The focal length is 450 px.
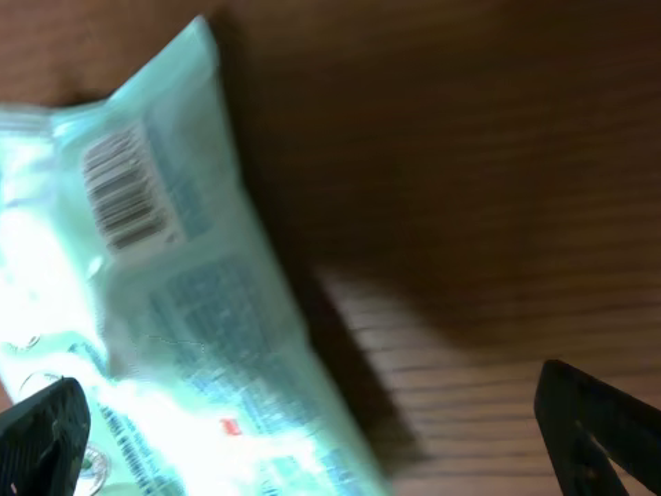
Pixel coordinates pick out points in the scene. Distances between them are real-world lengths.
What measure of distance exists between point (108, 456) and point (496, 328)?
0.099 meters

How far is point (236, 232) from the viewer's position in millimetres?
92

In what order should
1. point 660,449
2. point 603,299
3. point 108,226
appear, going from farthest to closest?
1. point 603,299
2. point 108,226
3. point 660,449

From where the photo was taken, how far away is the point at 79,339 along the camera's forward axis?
9.7 cm

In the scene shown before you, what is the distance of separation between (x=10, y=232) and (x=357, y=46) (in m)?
0.086

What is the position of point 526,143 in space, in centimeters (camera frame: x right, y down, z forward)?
(4.4, -2.3, 10.3)

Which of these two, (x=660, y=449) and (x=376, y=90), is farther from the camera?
(x=376, y=90)

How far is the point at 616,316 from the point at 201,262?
0.097 metres

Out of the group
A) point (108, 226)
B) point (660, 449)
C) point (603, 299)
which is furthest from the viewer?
point (603, 299)

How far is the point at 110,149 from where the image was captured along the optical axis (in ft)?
0.293

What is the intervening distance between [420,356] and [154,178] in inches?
3.02

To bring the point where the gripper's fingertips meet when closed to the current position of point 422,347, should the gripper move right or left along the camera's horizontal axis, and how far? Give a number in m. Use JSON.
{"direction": "right", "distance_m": 0.030}

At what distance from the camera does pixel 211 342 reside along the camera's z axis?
9.2 centimetres

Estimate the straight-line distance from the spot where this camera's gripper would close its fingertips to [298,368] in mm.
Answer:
9

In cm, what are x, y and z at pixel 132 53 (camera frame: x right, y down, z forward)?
(-4.8, -4.7, 10.4)

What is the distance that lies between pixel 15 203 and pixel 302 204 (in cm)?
6.3

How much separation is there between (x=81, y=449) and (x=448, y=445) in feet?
0.293

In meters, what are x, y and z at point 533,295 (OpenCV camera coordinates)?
(0.049, 0.011, 0.110)

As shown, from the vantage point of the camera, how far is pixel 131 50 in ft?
0.340

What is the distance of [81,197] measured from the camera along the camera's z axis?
0.089 meters

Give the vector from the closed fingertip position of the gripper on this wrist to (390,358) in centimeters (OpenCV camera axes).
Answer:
(2.2, -0.6, 2.2)

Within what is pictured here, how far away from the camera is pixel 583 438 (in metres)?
0.084

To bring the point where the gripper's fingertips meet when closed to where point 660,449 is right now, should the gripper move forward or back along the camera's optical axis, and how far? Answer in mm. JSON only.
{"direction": "back", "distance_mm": 28}

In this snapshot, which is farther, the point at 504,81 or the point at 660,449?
the point at 504,81

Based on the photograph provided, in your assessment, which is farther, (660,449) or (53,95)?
(53,95)

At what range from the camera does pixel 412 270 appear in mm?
111

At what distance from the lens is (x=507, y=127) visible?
10.3 cm
